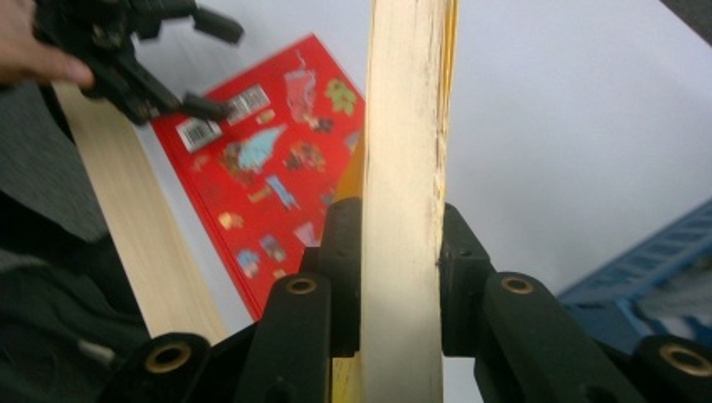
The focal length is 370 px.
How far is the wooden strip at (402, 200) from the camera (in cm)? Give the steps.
Real size ≈ 1.5 cm
Edges: (365, 199), (443, 202)
Size in the image = √((443 - 365)² + (202 - 199)²) = 78 px
Distance from the camera = focal length · real size / size in the image = 370 · 1.5 / 78 = 7.1 cm
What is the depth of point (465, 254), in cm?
7.8
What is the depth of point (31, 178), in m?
1.029
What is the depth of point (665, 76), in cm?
33.1
